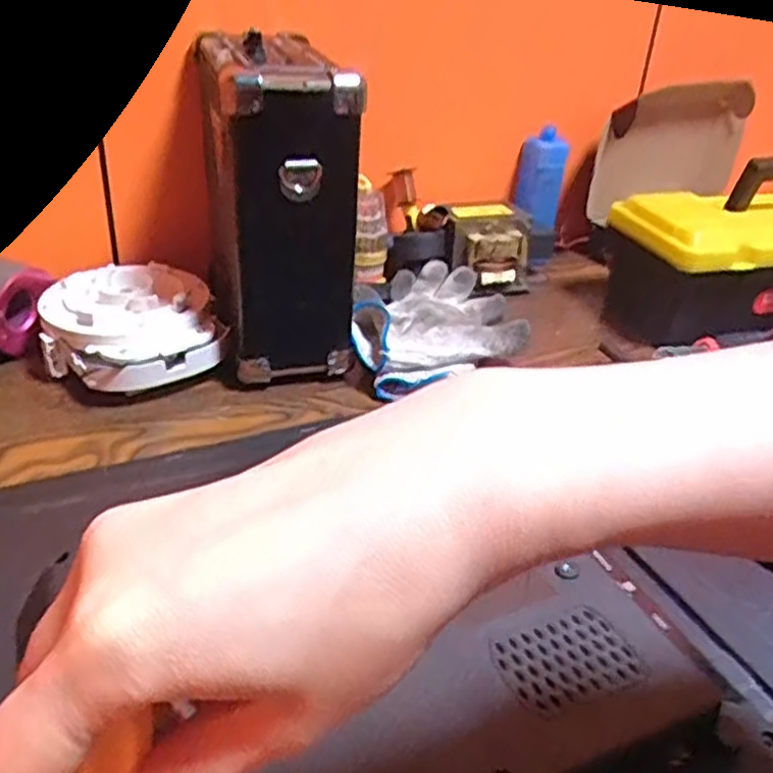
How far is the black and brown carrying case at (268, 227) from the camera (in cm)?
63.7
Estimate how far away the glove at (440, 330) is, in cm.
68.5
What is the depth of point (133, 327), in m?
0.596
